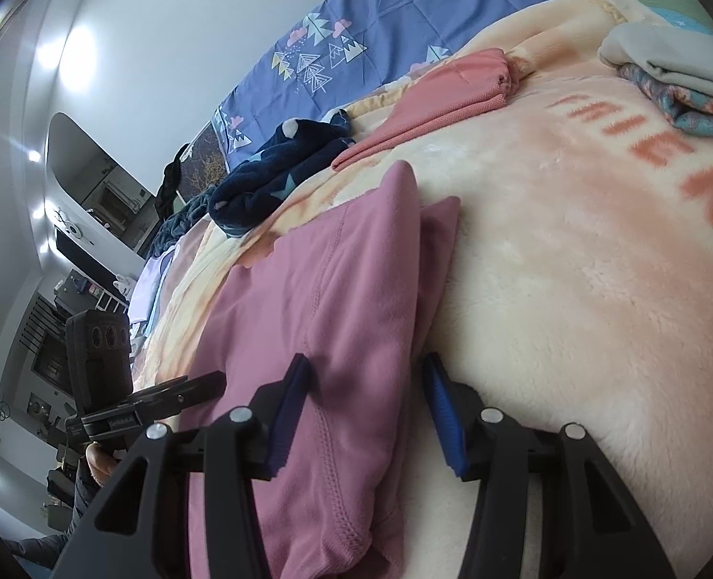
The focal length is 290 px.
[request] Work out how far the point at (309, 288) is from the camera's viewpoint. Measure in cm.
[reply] It's about 15.6 cm away.
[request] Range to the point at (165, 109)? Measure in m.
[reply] 1.137 m.
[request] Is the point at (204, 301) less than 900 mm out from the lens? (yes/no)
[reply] Yes.
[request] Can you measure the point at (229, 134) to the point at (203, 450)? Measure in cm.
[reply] Roughly 133.5 cm.
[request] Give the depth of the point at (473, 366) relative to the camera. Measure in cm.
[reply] Somewhere near 9.0 cm.
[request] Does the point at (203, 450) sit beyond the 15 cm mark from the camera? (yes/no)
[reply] No.
